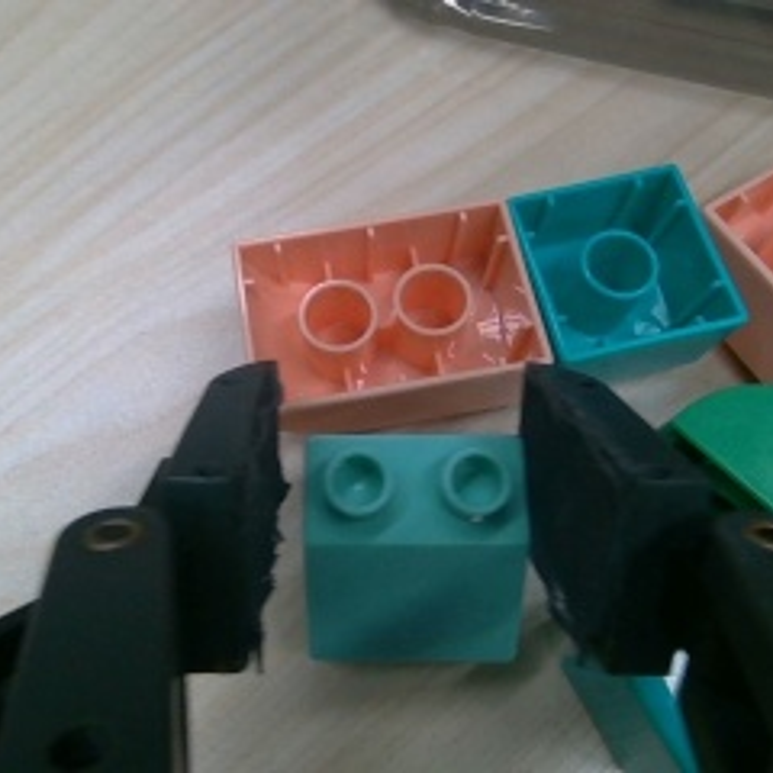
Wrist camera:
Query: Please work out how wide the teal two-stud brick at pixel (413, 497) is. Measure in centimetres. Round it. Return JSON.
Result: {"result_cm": 3}
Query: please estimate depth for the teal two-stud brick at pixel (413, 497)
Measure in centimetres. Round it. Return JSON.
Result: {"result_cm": 9}
